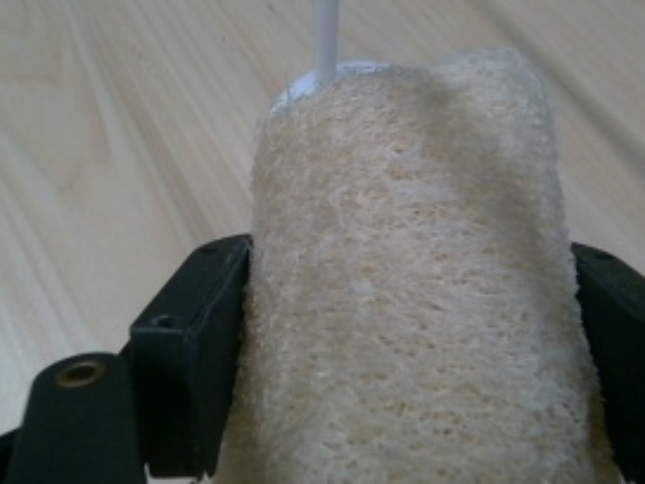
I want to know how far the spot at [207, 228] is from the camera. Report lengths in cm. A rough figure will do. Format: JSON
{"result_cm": 18}
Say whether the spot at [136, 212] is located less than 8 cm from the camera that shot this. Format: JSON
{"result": false}
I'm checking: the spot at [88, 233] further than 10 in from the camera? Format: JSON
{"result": false}
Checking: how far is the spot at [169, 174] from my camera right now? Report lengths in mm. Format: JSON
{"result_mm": 187}
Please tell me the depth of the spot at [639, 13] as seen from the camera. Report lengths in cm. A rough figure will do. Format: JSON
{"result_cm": 23}
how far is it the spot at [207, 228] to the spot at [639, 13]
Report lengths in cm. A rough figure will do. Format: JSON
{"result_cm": 22}
